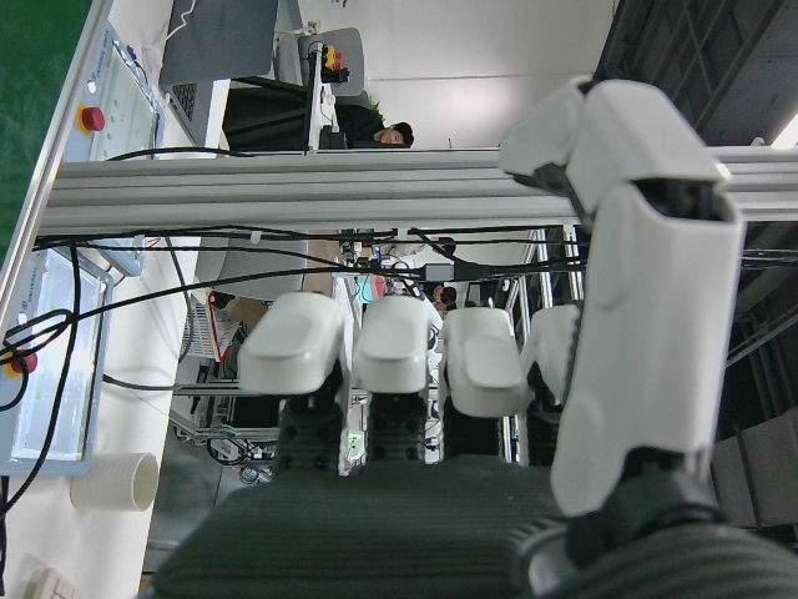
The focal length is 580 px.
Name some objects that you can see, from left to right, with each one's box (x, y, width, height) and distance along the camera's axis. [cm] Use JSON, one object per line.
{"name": "green board", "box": [0, 0, 91, 263], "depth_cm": 34.9}
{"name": "white paper roll", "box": [70, 453, 88, 59], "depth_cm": 83.2}
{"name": "gray laptop", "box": [160, 0, 118, 145], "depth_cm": 112.4}

